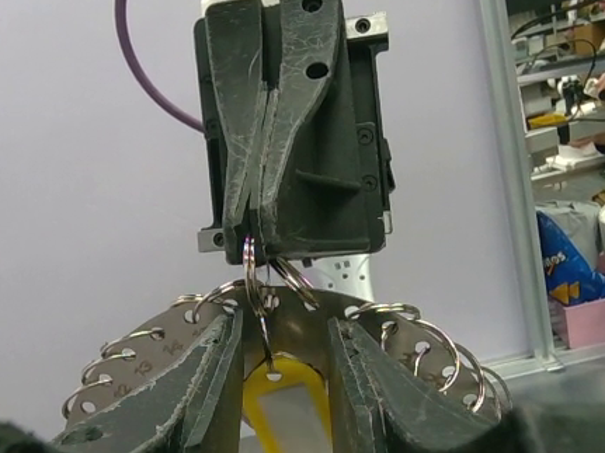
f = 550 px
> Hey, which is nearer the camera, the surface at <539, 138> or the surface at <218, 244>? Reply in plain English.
The surface at <218, 244> is the nearer one.
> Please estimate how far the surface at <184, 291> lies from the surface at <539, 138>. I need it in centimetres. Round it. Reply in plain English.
Around 57 cm.
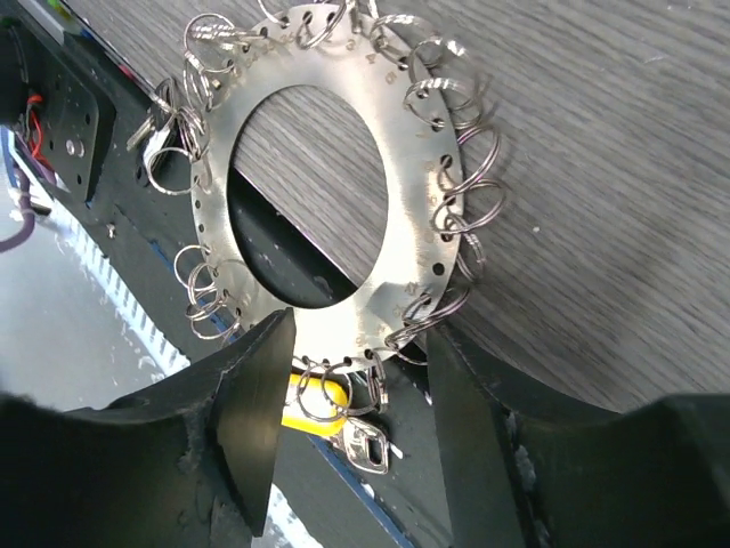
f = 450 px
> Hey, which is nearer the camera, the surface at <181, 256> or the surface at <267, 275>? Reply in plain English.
The surface at <267, 275> is the nearer one.
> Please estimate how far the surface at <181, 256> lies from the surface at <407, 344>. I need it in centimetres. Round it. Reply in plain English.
Around 14 cm.
